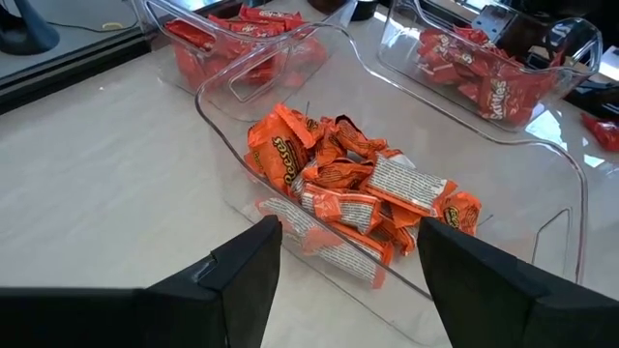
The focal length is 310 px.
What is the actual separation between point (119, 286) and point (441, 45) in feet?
1.430

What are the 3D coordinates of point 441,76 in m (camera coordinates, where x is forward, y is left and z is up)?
(0.425, -0.176, 0.137)

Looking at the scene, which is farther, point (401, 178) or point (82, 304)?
point (401, 178)

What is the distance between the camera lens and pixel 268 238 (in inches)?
3.41

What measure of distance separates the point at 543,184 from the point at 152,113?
45.4cm

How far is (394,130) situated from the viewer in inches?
15.03

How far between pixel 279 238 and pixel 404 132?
0.316 meters

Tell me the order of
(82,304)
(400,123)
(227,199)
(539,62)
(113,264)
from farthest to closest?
(539,62), (400,123), (227,199), (113,264), (82,304)

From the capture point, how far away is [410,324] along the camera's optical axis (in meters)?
0.245

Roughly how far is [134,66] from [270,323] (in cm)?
32.1

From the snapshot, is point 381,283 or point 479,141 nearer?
point 381,283

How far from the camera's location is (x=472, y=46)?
0.381 metres

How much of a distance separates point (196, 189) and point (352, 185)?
14.0 cm

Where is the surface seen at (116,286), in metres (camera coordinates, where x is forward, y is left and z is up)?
(0.224, 0.142, -0.079)

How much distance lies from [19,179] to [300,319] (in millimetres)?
257

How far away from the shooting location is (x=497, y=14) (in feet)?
1.775

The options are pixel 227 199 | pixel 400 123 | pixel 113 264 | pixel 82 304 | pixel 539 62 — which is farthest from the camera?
pixel 539 62

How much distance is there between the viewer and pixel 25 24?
14.19 inches

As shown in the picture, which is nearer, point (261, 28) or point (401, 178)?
point (401, 178)

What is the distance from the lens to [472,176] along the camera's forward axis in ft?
1.178

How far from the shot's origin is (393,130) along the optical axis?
0.381 m

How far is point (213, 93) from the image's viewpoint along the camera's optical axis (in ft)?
0.730

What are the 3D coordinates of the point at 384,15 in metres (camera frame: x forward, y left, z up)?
(0.555, -0.128, 0.288)
